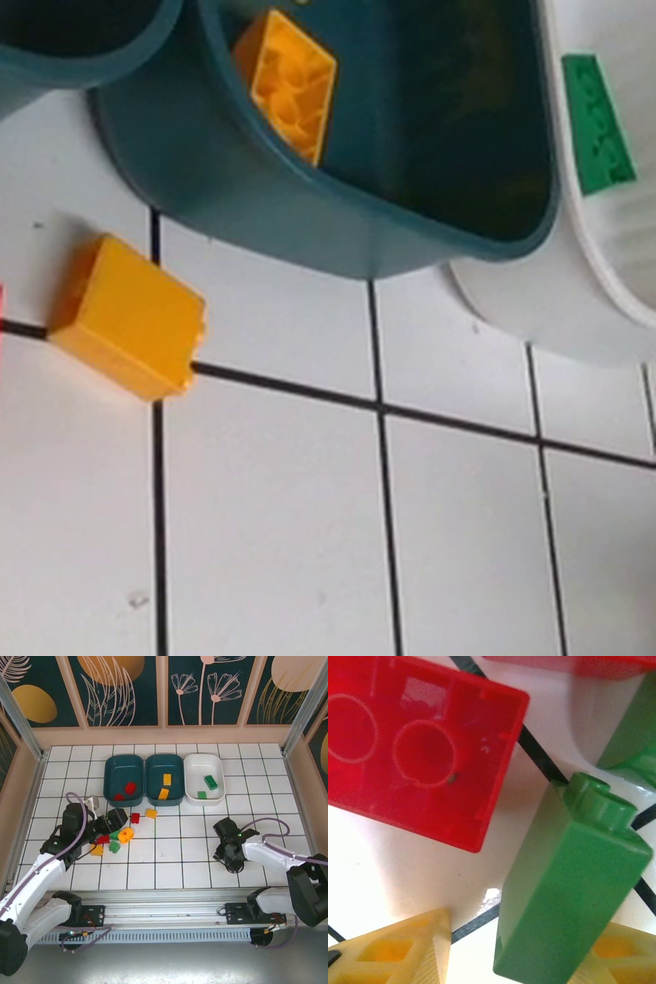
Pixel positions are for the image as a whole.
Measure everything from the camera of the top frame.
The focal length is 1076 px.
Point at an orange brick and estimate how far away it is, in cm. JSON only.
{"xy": [134, 313], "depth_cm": 29.5}
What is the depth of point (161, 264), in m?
0.327
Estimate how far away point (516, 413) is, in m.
0.435
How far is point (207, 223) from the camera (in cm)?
32.3
